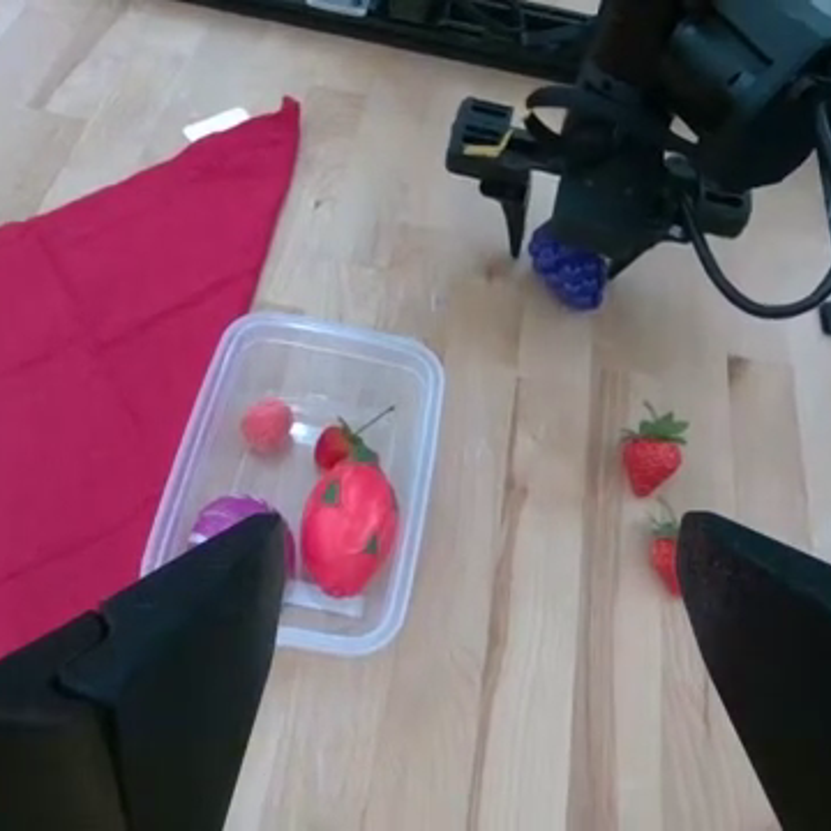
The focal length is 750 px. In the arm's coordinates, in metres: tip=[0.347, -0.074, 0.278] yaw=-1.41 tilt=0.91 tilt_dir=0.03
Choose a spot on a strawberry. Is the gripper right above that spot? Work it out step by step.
Strawberry: at (652, 442)
Where the gripper would land: (348, 778)
Error right in the picture ≈ 0.164 m
Error up in the picture ≈ 0.177 m
Picture right, in the arm's axes = (cos(yaw), sin(yaw)) = (cos(-1.41), sin(-1.41)) = (0.160, -0.987)
Picture up, in the arm's axes = (-sin(yaw), cos(yaw)) = (0.987, 0.160)
Move = error right · picture right + error up · picture up = 0.164 · (0.160, -0.987) + 0.177 · (0.987, 0.160) = (0.201, -0.134) m
New position = tip + move = (0.347, -0.074) + (0.201, -0.134) = (0.548, -0.208) m
Length of the move = √(0.201² + (-0.134)²) = 0.242 m
Lined up (within 0.02 m)? 0.242 ≥ 0.02, so no
